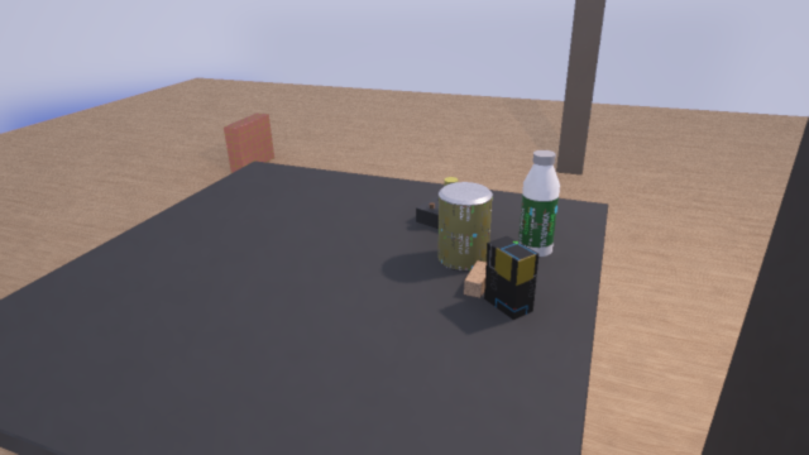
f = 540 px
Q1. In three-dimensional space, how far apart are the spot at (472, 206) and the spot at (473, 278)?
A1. 10 cm

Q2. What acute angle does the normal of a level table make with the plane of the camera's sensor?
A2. 27 deg

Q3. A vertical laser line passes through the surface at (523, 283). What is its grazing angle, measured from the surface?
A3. 0 deg

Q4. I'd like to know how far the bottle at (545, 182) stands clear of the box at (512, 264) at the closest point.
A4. 11 cm

